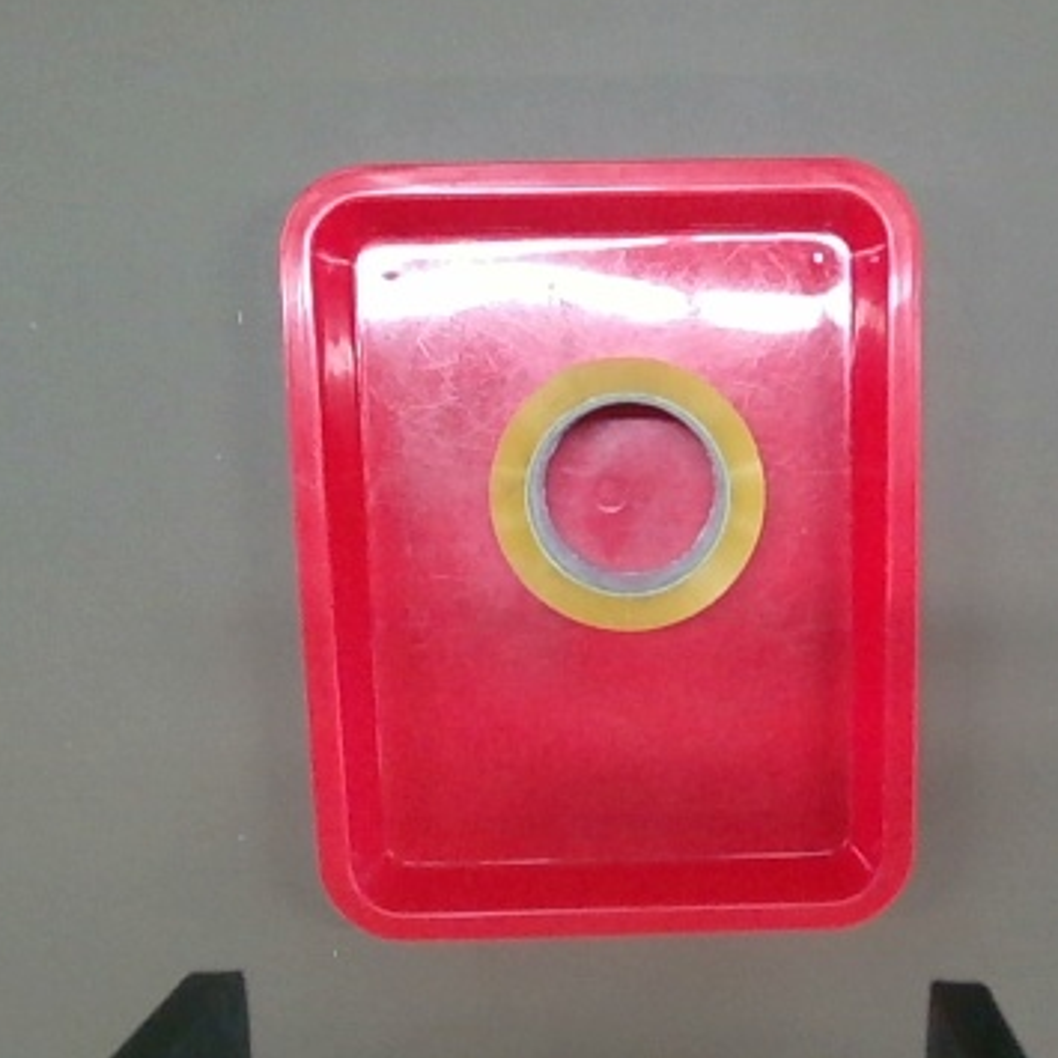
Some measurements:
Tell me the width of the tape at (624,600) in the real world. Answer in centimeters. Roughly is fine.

It measures about 11 centimeters.

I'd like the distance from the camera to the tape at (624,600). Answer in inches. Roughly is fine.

The tape at (624,600) sits about 19 inches away.

